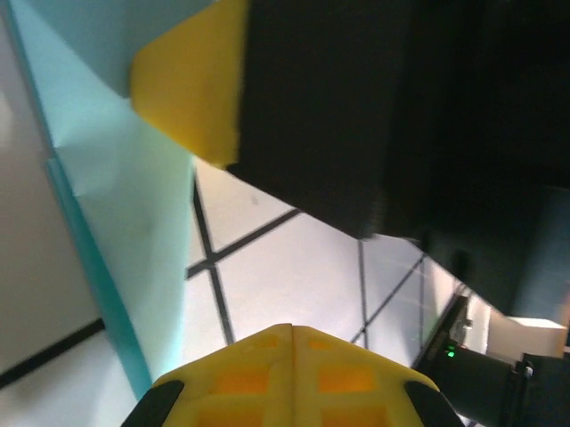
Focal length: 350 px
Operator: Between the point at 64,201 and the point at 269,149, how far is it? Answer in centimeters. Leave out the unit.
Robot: 5
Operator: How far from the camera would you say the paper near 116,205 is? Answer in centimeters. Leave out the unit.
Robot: 9
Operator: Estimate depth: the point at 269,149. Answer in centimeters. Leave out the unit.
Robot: 7
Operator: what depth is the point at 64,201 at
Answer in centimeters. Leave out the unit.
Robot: 8
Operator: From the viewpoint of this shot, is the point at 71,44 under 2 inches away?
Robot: nope
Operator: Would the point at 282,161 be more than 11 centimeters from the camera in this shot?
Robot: nope
